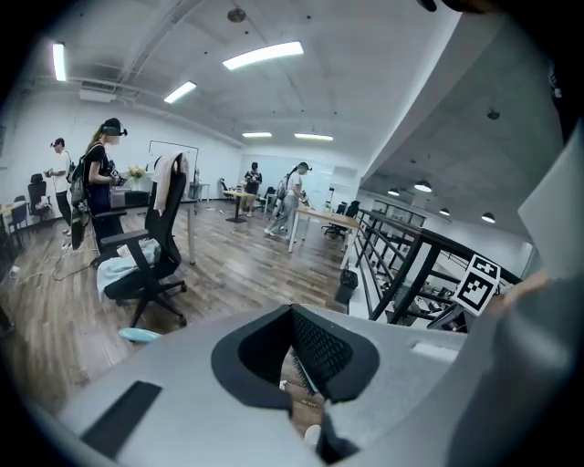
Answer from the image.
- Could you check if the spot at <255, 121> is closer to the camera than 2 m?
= Nope
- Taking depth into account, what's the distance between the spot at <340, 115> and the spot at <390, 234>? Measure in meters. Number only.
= 5.9
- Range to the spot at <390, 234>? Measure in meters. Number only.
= 6.2
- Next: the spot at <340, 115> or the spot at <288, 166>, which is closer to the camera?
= spot at <340, 115>
